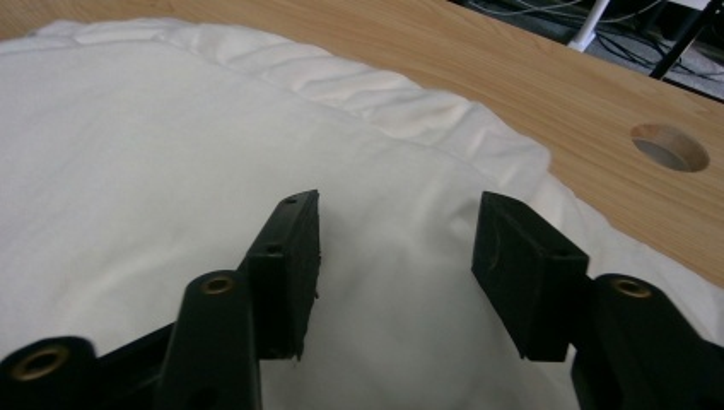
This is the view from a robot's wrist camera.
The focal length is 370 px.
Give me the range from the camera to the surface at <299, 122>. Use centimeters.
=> Approximately 19.2 centimeters
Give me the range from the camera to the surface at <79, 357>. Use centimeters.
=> Approximately 4.9 centimeters
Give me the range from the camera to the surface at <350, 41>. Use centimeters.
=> Approximately 30.8 centimeters
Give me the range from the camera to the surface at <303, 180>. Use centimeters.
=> Approximately 16.8 centimeters
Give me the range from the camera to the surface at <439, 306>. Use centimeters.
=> Approximately 11.0 centimeters
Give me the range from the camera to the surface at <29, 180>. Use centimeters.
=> Approximately 16.3 centimeters
